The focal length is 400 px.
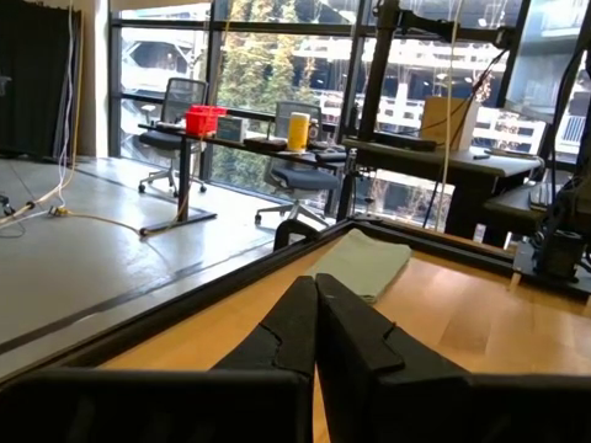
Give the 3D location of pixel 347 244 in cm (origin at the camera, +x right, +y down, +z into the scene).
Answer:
(8.8, 3.9, 68.3)

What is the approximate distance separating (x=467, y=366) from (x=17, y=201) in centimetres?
305.7

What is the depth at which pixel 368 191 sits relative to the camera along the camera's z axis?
9.921 ft

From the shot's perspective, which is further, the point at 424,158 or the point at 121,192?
the point at 121,192

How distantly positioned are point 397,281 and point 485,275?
0.174m

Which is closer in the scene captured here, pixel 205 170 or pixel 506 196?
pixel 506 196

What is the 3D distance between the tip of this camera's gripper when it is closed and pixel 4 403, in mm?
82

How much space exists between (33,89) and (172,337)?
4.058 meters

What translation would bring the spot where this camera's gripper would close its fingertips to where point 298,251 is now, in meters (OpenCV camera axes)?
(-0.001, 0.026, 0.507)

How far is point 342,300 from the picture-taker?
0.087 m

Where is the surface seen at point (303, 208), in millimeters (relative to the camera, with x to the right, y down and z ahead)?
(54, -93, 2896)

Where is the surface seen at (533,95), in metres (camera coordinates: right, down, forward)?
(0.611, -0.324, 1.046)

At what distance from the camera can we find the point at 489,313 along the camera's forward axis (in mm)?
533

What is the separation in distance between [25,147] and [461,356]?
4.243 metres

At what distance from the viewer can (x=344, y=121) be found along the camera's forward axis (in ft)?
10.349

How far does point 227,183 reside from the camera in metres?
3.564

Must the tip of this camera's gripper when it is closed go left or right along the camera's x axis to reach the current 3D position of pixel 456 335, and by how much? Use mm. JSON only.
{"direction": "right", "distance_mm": 179}

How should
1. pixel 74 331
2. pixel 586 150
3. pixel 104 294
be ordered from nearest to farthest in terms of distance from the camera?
pixel 586 150
pixel 74 331
pixel 104 294

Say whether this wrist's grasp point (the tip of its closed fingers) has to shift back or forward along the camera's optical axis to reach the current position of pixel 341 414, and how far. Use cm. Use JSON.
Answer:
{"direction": "back", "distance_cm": 3.4}

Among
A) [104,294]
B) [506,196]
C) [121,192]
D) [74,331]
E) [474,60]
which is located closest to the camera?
[506,196]

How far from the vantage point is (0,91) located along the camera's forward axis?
95.21 inches

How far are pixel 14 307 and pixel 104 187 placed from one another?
1784 mm

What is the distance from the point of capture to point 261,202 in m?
3.358

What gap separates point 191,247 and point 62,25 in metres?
2.636

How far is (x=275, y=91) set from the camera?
3325 millimetres

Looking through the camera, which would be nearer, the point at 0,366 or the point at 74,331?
the point at 0,366

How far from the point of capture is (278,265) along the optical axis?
1.876ft
